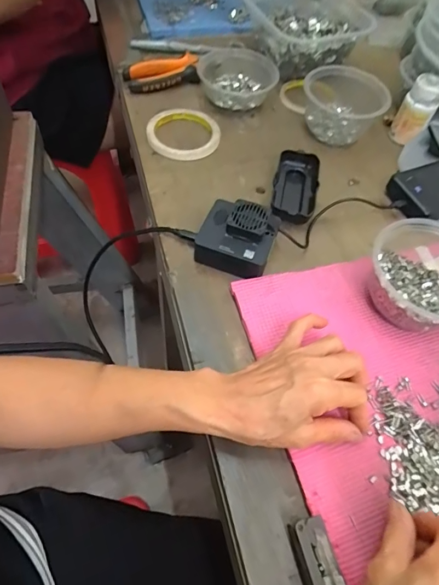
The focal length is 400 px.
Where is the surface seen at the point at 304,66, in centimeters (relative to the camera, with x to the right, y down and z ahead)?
(12.6, -33.7, 60.1)

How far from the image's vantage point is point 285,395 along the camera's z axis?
0.299 meters

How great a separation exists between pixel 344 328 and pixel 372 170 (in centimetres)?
26.0

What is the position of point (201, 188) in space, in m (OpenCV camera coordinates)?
(-0.022, -0.129, 0.502)

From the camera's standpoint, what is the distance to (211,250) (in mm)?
415

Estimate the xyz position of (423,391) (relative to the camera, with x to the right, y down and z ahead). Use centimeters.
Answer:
(18.8, 9.2, 37.1)

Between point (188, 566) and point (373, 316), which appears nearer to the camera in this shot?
point (373, 316)

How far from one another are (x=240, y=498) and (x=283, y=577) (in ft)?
0.199

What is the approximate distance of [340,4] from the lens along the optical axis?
677 mm

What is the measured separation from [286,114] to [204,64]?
0.139 metres

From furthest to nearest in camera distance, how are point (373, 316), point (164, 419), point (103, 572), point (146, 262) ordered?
point (146, 262) > point (103, 572) > point (373, 316) > point (164, 419)

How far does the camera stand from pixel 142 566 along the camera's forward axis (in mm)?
502

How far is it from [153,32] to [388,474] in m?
0.720

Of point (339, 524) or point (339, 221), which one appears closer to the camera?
point (339, 524)

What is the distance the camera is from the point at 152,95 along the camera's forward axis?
58.2cm

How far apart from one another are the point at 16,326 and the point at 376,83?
58.1cm

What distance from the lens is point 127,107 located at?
1.874 feet

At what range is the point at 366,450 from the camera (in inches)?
13.44

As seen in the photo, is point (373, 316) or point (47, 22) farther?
point (47, 22)

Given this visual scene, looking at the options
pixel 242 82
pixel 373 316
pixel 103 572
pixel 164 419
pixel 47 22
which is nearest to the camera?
pixel 164 419

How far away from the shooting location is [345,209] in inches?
19.99

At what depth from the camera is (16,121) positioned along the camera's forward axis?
576 millimetres

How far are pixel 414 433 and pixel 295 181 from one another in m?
0.328
